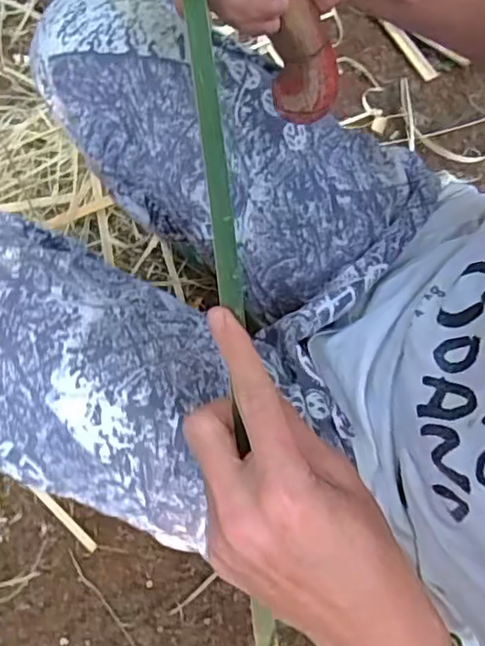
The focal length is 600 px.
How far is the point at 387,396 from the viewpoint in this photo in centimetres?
45.6

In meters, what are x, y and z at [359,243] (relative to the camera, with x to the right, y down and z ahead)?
(0.090, -0.069, 0.493)

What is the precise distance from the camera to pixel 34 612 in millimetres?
701

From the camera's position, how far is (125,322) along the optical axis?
36.4 centimetres

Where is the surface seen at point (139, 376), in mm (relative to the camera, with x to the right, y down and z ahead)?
(-63, 28, 357)

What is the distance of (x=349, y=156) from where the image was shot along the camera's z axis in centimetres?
47.5

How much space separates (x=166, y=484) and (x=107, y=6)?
0.312 m

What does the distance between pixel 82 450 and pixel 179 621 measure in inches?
17.45

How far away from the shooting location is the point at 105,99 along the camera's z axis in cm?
38.7

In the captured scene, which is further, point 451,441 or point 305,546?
point 451,441

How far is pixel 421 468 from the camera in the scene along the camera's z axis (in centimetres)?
40.2

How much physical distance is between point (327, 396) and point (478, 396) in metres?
0.116

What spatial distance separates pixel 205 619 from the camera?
2.386 ft

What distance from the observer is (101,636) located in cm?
70.8

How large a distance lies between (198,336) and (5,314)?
15.3cm

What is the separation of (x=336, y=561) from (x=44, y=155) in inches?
27.50

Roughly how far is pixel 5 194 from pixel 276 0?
23.05 inches

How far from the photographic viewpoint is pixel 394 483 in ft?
1.488

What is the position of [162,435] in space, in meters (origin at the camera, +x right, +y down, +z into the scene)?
(-0.050, 0.061, 0.367)
